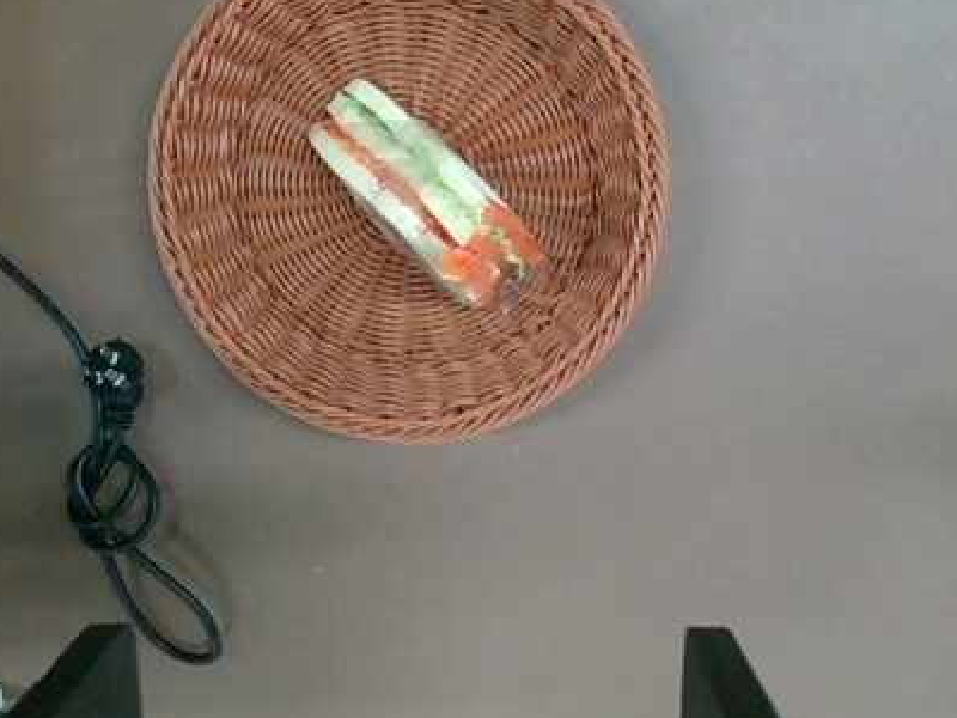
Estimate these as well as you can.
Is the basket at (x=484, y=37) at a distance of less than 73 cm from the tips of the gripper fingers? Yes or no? yes
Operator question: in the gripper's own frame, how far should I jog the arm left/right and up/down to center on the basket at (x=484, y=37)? right: 1.3 cm and up: 16.5 cm
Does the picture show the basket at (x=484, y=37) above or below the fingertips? above
